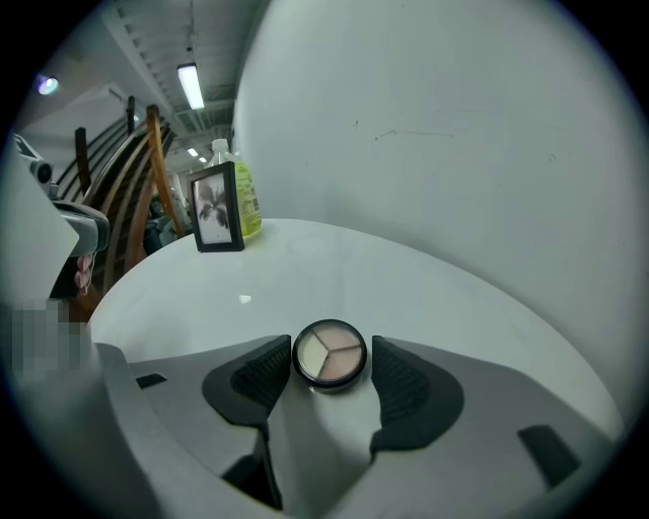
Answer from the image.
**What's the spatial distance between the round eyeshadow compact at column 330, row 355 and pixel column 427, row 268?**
The actual distance between the round eyeshadow compact at column 330, row 355 and pixel column 427, row 268 is close to 17.7 cm.

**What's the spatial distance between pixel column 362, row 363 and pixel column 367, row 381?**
The actual distance between pixel column 362, row 363 and pixel column 367, row 381 is close to 1.7 cm.

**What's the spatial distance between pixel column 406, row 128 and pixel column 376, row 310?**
The actual distance between pixel column 406, row 128 and pixel column 376, row 310 is close to 27.9 cm.

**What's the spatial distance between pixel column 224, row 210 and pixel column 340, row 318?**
The actual distance between pixel column 224, row 210 and pixel column 340, row 318 is close to 26.2 cm.

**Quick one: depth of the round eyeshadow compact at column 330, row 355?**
The distance between the camera and the round eyeshadow compact at column 330, row 355 comes out to 9.4 cm.

